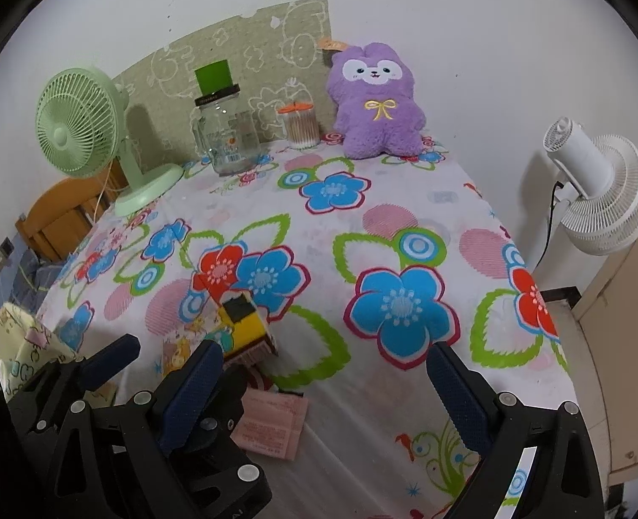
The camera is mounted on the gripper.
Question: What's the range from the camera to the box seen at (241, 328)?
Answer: Roughly 5.8 in

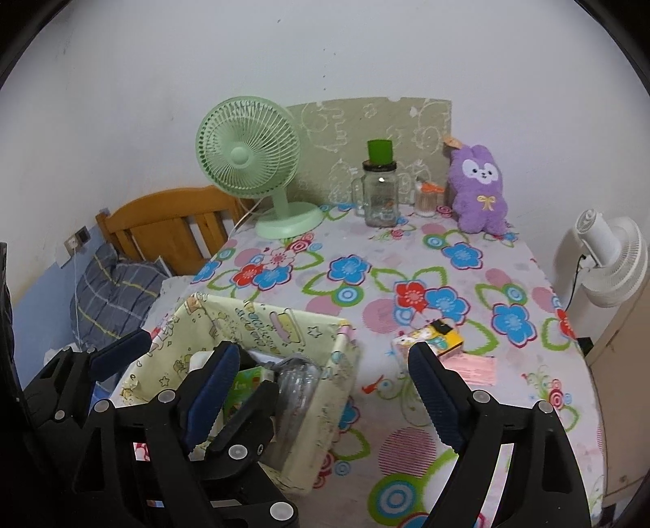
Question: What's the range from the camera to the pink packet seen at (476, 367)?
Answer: Roughly 9.4 in

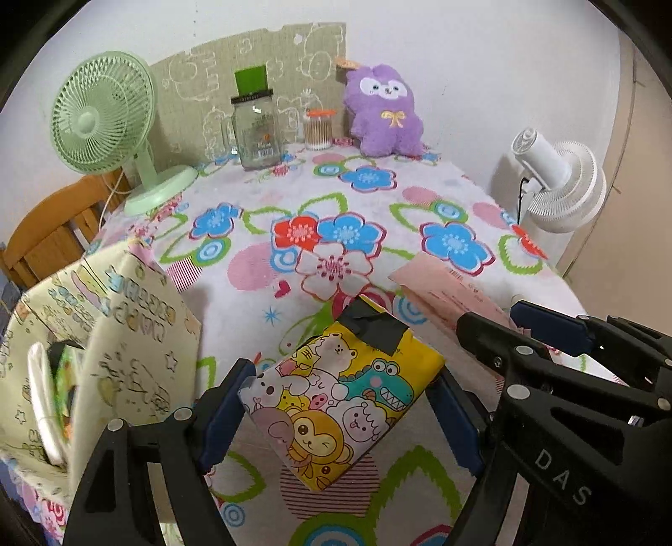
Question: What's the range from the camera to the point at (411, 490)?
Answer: Roughly 4.4 in

